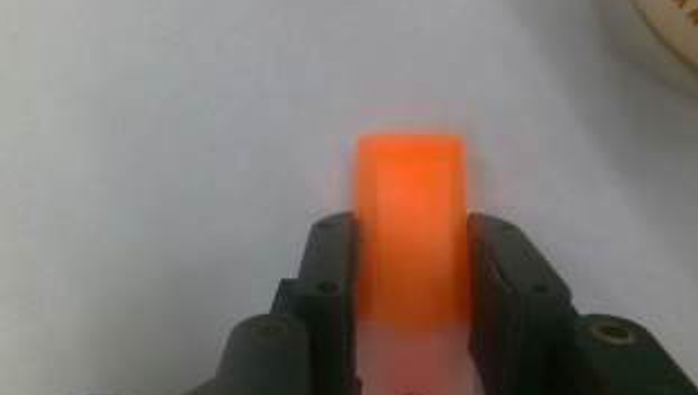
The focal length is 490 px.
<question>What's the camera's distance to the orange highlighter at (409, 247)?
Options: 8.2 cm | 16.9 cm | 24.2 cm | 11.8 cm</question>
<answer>8.2 cm</answer>
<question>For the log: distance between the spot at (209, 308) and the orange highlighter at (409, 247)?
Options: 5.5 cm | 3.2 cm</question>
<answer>5.5 cm</answer>
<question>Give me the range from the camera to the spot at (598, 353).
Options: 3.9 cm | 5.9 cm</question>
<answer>5.9 cm</answer>
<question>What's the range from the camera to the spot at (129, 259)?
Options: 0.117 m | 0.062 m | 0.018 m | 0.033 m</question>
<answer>0.117 m</answer>
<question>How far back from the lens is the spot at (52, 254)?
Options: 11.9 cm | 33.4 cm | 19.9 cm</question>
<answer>11.9 cm</answer>
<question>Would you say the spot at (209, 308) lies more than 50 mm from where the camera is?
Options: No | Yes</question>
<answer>Yes</answer>
